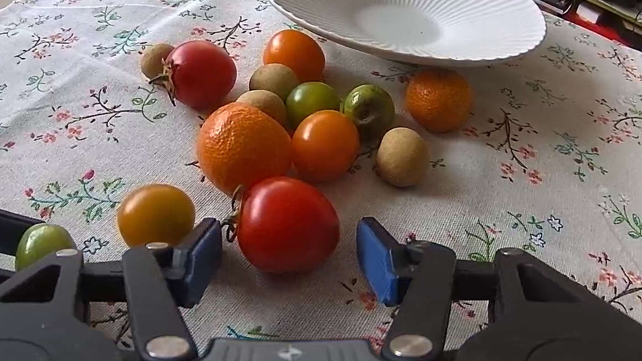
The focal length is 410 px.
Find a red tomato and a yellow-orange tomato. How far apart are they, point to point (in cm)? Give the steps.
Red tomato: pixel (286, 230), depth ≈ 14.1 cm
Yellow-orange tomato: pixel (326, 138), depth ≈ 17.9 cm
Offset in the image plane ≈ 3.6 cm
Depth offset = 17.9 - 14.1 = 3.8 cm
Total distance = √(offset in the image plane² + depth offset²) = √(3.6² + 3.8²) = 5.2 cm
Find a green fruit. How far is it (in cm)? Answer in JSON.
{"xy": [41, 240], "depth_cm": 12.8}
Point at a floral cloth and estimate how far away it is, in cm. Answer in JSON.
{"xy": [588, 158], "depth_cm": 19.8}
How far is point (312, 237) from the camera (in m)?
0.142
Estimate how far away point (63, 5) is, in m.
0.340
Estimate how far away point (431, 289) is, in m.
0.074
